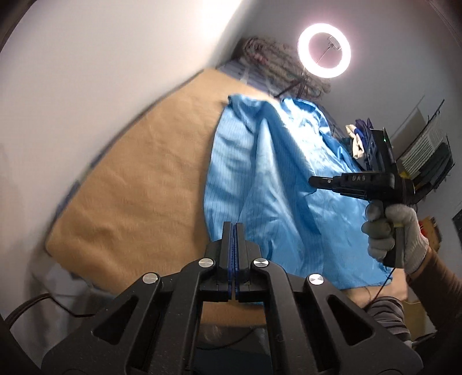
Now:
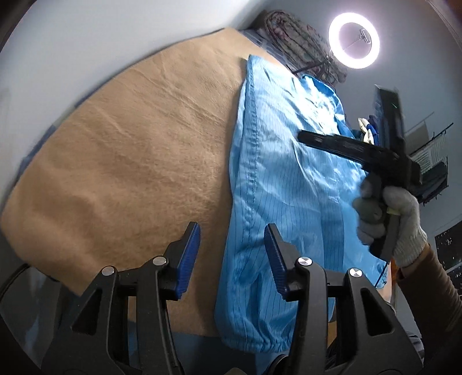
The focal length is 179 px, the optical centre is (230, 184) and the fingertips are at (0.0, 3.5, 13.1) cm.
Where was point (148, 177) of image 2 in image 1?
[146, 212]
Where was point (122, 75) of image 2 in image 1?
[120, 142]
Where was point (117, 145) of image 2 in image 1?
[124, 192]
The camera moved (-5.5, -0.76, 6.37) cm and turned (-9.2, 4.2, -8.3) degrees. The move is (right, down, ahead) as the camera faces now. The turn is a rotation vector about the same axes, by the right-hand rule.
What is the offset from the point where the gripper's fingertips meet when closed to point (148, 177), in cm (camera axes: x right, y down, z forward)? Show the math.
Same point in image 1: (146, 212)
Lens distortion: too large to triangulate
Depth ≈ 13.1 cm
Right of the camera ≈ -6.5 cm
Down from the camera ≈ -0.6 cm
Offset = (right, down, depth) − fingertips = (-6.5, -0.6, 13.1) − (0.0, 3.5, 13.1) = (-6.5, -4.1, 0.0) cm
Would closing now pinch that exact spot? no
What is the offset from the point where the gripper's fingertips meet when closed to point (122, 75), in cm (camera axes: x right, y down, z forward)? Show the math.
Same point in image 1: (120, 142)
Lens distortion: too large to triangulate
Depth ≈ 14.7 cm
Right of the camera ≈ -12.3 cm
Down from the camera ≈ -12.4 cm
Offset = (right, down, depth) − fingertips = (-12.3, -12.4, 14.7) − (0.0, 3.5, 13.1) = (-12.3, -15.9, 1.6) cm
Would closing now pinch that exact spot? no
